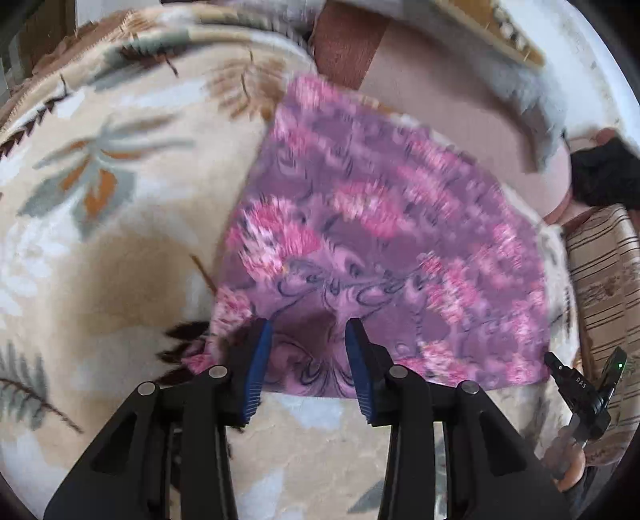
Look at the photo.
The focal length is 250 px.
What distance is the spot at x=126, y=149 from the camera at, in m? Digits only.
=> 0.138
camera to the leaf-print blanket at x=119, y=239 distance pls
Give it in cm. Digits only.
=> 11.9
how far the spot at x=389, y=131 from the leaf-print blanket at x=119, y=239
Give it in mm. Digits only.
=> 267
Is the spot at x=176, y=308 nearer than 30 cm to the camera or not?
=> Yes.
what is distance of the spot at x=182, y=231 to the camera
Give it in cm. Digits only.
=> 13.7
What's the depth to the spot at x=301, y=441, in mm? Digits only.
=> 121
